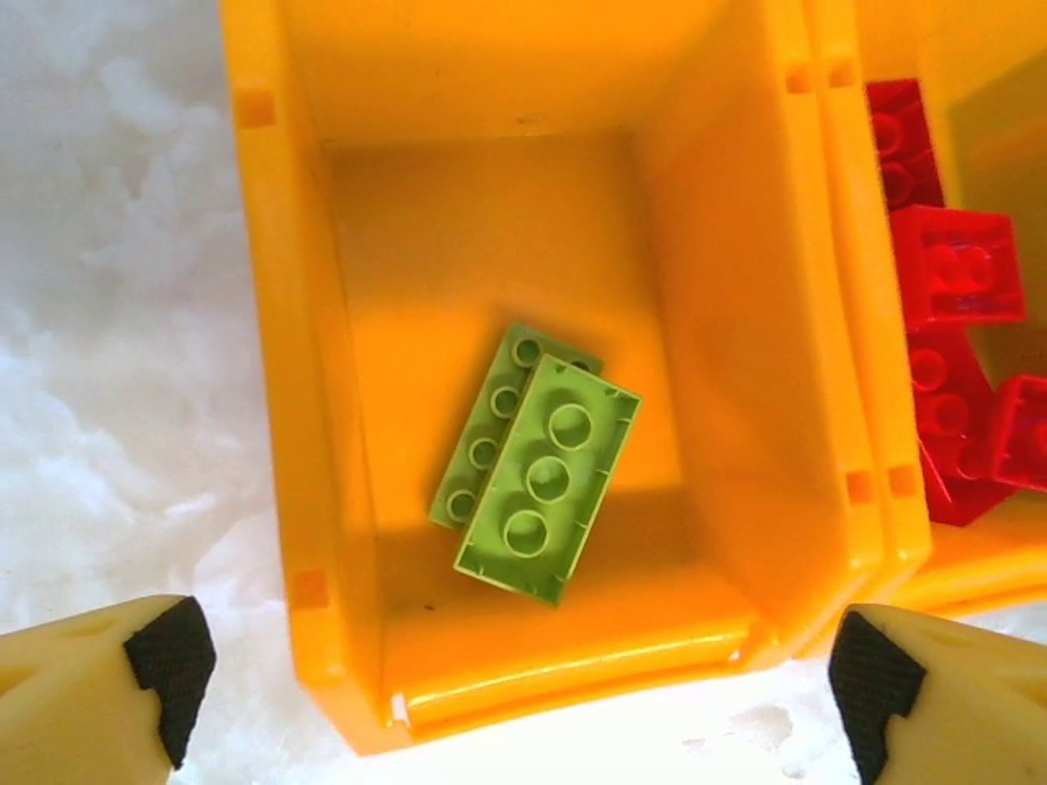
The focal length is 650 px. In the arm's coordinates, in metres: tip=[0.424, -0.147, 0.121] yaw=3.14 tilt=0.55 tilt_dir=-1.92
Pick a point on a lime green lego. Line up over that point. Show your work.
Lime green lego: pixel (525, 538)
Going straight down, the gripper lands at: (454, 541)
Gap right in the picture: about 0.020 m
Gap up in the picture: about 0.000 m
Picture right, in the arm's axes = (cos(yaw), sin(yaw)) = (cos(3.14), sin(3.14)) = (-1.000, 0.002)
Picture up, in the arm's axes = (-sin(yaw), cos(yaw)) = (-0.002, -1.000)
Move = gap right * picture right + gap up * picture up = 0.020 * (-1.000, 0.002) + 0.000 * (-0.002, -1.000) = (-0.020, 0.000) m
Target = tip + move = (0.424, -0.147) + (-0.020, 0.000) = (0.404, -0.147) m
Distance to move = sqrt((-0.020)^2 + 0.000^2) = 0.02000 m
Lined up already (within 0.02 m)? 0.02000 >= 0.02, so no
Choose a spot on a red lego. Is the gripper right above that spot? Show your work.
Red lego: pixel (954, 254)
Going straight down, the gripper lands at: (454, 541)
Gap right in the picture: about 0.138 m
Gap up in the picture: about 0.080 m
Picture right, in the arm's axes = (cos(yaw), sin(yaw)) = (cos(3.14), sin(3.14)) = (-1.000, 0.002)
Picture up, in the arm's axes = (-sin(yaw), cos(yaw)) = (-0.002, -1.000)
Move = gap right * picture right + gap up * picture up = 0.138 * (-1.000, 0.002) + 0.080 * (-0.002, -1.000) = (-0.138, -0.080) m
Target = tip + move = (0.424, -0.147) + (-0.138, -0.080) = (0.286, -0.227) m
Distance to move = sqrt((-0.138)^2 + (-0.080)^2) = 0.160 m
Lined up (within 0.02 m)? 0.160 >= 0.02, so no
